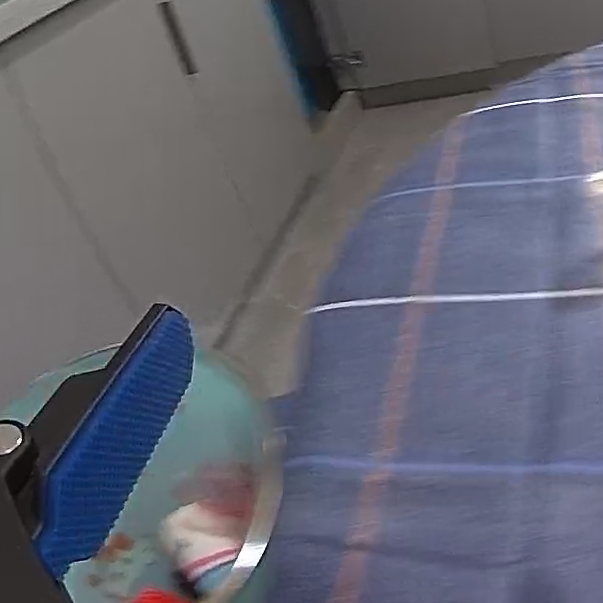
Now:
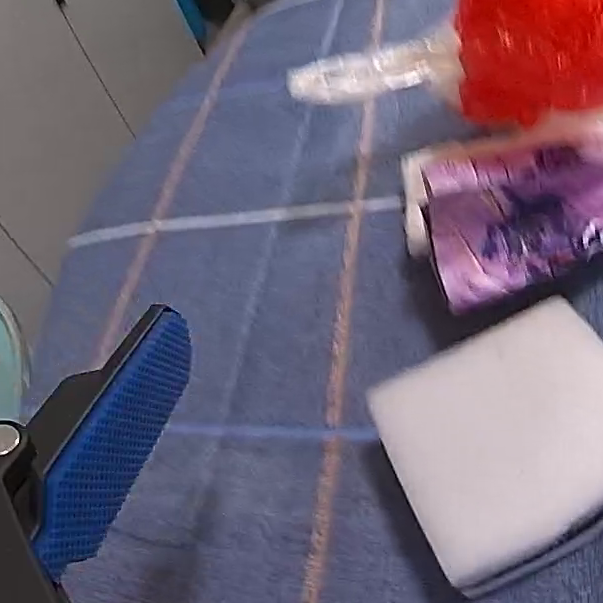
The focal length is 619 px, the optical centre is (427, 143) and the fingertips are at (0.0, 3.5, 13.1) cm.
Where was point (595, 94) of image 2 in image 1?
out of view
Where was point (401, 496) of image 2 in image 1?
out of view
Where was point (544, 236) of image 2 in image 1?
out of view
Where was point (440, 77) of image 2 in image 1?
out of view
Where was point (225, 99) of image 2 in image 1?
[461, 192]
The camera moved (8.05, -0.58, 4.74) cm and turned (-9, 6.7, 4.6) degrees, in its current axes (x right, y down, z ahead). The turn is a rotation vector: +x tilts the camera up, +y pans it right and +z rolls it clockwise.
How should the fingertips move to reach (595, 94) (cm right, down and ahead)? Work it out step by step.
Match in image 1: out of view, so can't triangulate
Depth by eye ≈ 16.3 cm
Right of the camera ≈ 4.6 cm
Down from the camera ≈ -1.3 cm
Offset = (right, down, depth) - fingertips = (4.6, -1.3, 16.3) - (0.0, 3.5, 13.1) = (4.6, -4.8, 3.2) cm
Is that point where the fingertips would close? no
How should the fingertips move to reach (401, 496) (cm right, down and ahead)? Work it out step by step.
Match in image 1: out of view, so can't triangulate
Depth by eye ≈ 13.8 cm
Right of the camera ≈ -0.7 cm
Down from the camera ≈ 8.9 cm
Offset = (right, down, depth) - fingertips = (-0.7, 8.9, 13.8) - (0.0, 3.5, 13.1) = (-0.7, 5.4, 0.7) cm
Is that point where the fingertips would close? no
